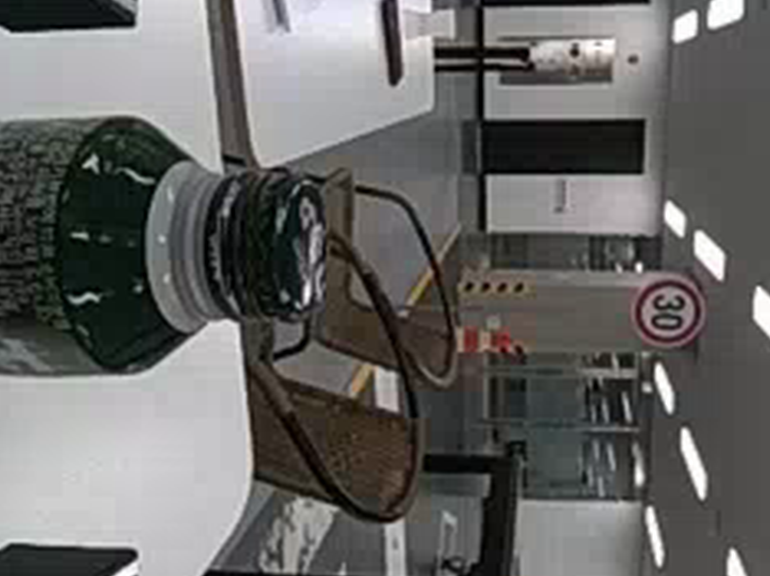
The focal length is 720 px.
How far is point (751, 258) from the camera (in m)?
5.574
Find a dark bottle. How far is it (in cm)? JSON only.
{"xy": [77, 245], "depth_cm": 15.8}
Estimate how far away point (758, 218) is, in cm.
546.2
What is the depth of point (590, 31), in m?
7.994
